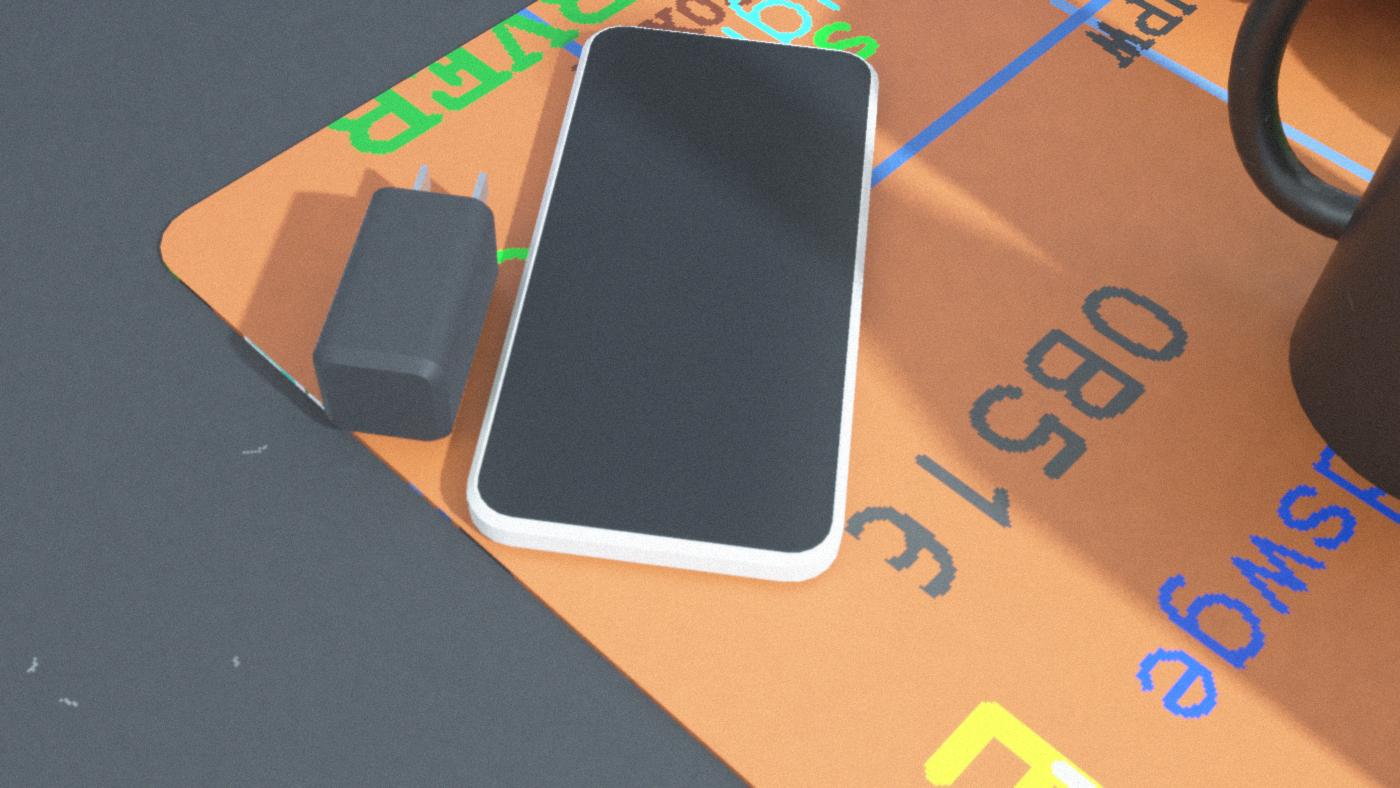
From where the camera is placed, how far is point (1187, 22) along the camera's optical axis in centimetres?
40.0

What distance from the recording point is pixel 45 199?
34.6 centimetres

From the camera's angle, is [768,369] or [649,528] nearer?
[649,528]

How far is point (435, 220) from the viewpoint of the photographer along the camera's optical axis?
31.0cm

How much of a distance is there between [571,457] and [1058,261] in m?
0.122

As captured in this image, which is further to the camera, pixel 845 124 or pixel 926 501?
pixel 845 124

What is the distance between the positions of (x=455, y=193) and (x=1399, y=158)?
0.194 m

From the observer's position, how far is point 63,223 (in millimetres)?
342

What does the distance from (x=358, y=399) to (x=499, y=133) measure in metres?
0.093

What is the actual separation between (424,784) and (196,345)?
11.1 cm

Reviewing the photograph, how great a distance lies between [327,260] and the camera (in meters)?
0.336

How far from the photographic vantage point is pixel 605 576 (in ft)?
0.954

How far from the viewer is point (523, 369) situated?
31.0 centimetres

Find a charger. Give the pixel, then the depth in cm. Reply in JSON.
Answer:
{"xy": [408, 312], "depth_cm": 29.5}

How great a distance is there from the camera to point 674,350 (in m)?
0.314

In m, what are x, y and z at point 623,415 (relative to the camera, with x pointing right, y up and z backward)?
(-0.015, -0.004, -0.304)

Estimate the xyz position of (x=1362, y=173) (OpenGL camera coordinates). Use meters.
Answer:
(0.157, 0.052, -0.368)

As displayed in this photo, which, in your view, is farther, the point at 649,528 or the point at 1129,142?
the point at 1129,142
